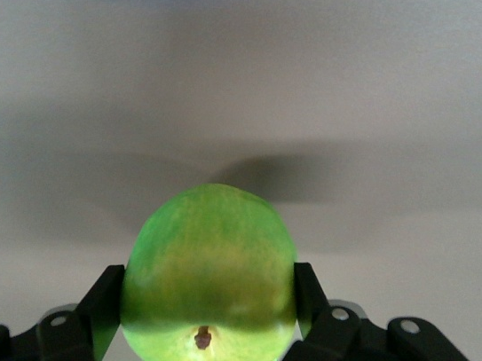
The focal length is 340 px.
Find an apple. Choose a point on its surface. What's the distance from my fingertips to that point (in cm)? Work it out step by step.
Where the fingertips would meet: at (209, 274), depth ~ 16.4 cm
Apple: at (209, 289), depth ~ 12.0 cm
Ahead = object depth - fingertip depth = 12.0 - 16.4 = -4.4 cm
Right of the fingertips ~ 0.3 cm
Down from the fingertips ~ -1.1 cm
Distance = sqrt(ahead**2 + right**2 + down**2) = sqrt((-4.4)**2 + 0.3**2 + (-1.1)**2) = 4.5 cm
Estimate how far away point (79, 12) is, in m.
0.140
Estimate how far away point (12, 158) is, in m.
0.195
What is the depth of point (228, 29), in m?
0.139
